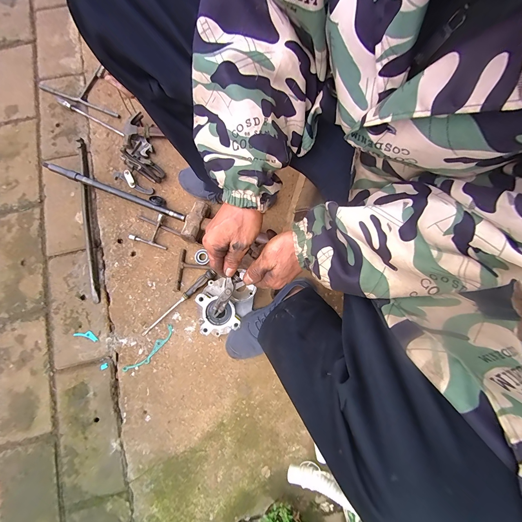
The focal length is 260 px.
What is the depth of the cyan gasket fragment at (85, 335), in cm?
63.8
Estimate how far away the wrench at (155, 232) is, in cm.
69.2
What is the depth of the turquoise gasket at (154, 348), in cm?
63.1
